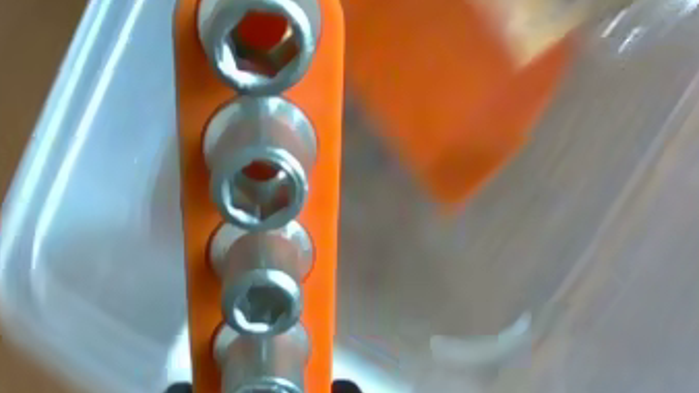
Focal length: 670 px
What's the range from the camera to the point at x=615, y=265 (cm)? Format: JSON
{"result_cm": 26}

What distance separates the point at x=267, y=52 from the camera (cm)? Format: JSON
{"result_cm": 6}

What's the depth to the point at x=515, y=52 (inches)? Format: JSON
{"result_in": 9}

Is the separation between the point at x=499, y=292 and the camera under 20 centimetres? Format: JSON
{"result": false}

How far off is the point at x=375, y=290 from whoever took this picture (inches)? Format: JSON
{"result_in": 10}

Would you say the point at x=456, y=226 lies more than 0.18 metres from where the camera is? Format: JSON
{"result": true}

